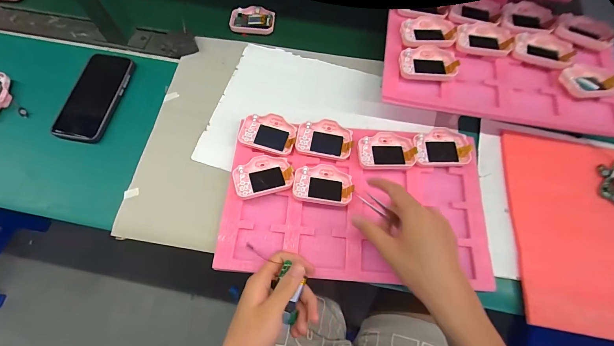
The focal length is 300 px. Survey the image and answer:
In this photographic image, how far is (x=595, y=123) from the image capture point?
43.9 centimetres

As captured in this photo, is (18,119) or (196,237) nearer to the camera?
(196,237)

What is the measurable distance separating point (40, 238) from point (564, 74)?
5.254ft

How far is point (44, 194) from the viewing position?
43.7cm

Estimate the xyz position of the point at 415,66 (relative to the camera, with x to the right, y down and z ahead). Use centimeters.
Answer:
(16.5, -16.3, 45.5)

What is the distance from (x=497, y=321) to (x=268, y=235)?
596 mm

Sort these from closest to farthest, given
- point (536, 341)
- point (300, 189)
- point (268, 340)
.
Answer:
point (268, 340)
point (300, 189)
point (536, 341)

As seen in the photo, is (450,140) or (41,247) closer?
(450,140)

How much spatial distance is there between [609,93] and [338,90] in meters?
0.397

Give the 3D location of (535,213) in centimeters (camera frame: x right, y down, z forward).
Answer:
(41.5, 7.4, 54.1)

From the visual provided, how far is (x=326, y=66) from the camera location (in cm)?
53.7

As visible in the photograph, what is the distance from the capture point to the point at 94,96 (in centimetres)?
49.1

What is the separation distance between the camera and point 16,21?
556 millimetres

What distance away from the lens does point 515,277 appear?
0.407 m

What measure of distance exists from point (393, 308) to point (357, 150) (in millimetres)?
361

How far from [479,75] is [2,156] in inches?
29.73

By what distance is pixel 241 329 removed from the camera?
318 mm

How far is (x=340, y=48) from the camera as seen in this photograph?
550 millimetres

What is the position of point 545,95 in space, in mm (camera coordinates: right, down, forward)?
(368, -119, 458)

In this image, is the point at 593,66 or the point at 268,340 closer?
the point at 268,340

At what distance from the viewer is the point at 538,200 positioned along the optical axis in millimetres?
520

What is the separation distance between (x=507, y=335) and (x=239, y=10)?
0.898 m

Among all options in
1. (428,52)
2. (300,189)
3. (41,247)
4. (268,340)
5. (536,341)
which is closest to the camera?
(268,340)
